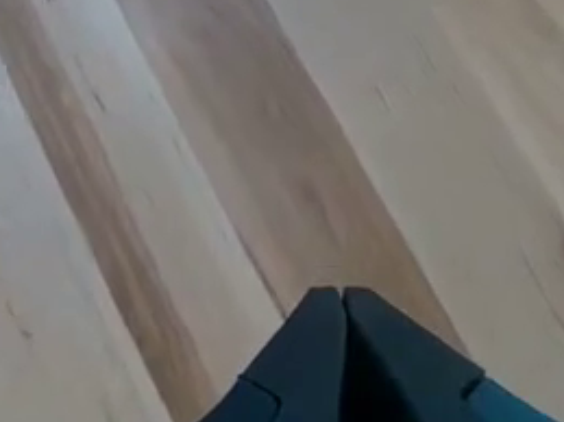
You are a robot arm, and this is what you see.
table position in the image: (323, 196)
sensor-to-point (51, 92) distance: 23 centimetres
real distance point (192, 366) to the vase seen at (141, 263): Not visible
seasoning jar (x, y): No seasoning jar visible
